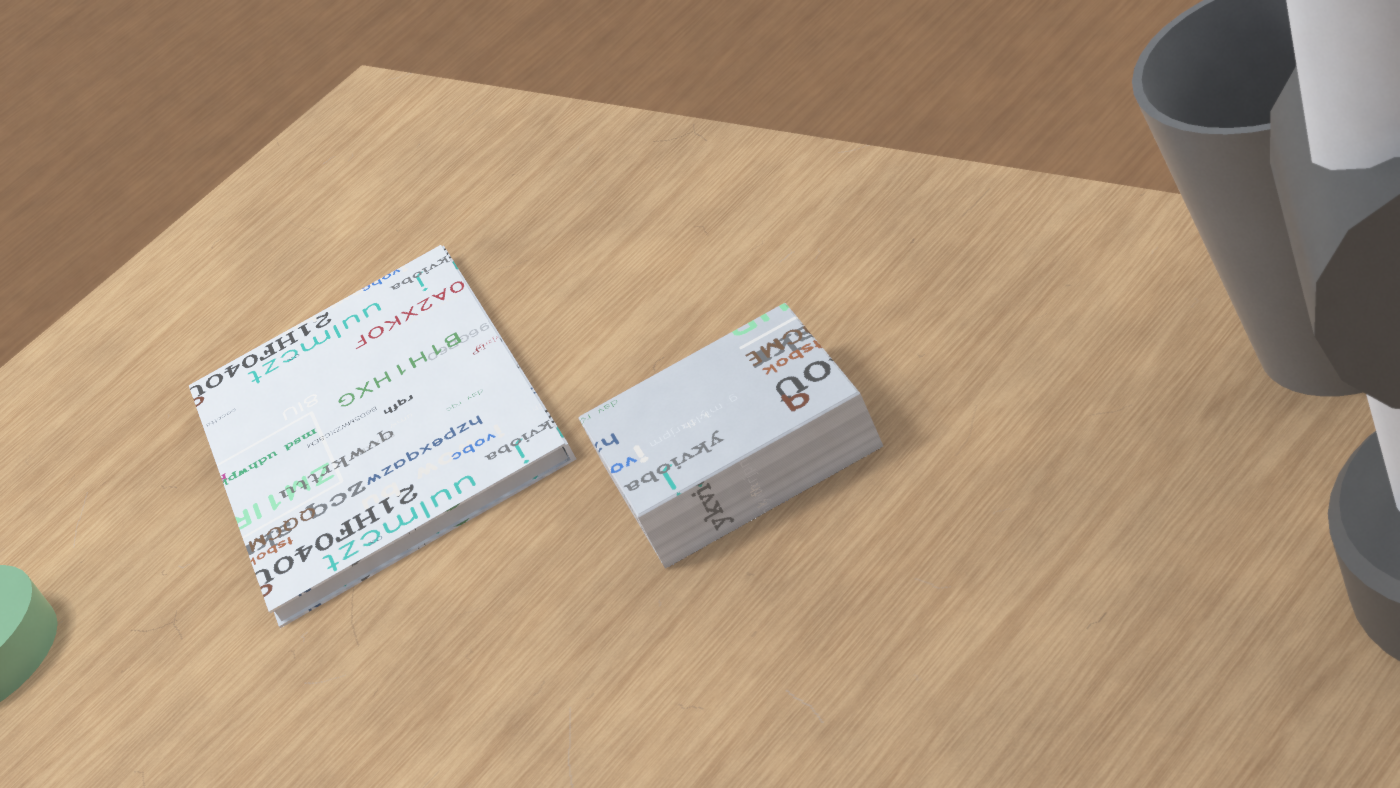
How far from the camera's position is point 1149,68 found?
704 millimetres

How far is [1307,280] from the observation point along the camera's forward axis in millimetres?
553

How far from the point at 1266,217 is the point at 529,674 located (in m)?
0.286

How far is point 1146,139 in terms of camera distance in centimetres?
240.1

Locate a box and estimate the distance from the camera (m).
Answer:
(730, 433), 0.787 m

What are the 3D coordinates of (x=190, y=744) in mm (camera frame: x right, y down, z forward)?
(-181, 125, 811)

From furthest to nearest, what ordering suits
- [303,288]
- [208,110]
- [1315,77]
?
[208,110] > [303,288] > [1315,77]

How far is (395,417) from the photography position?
90.8 cm

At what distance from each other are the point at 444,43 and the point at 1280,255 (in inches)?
104.44

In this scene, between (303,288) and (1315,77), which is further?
(303,288)

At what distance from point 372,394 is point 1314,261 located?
47.7 centimetres

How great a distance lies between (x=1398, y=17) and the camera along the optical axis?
1.665 feet

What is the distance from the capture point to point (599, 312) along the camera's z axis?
3.045 feet

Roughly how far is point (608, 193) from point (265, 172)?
0.232 metres

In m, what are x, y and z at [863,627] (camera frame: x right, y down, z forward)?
(0.052, 0.074, 0.727)

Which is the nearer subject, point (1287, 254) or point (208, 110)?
point (1287, 254)

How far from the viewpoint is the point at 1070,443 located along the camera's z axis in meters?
0.757

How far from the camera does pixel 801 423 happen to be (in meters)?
0.776
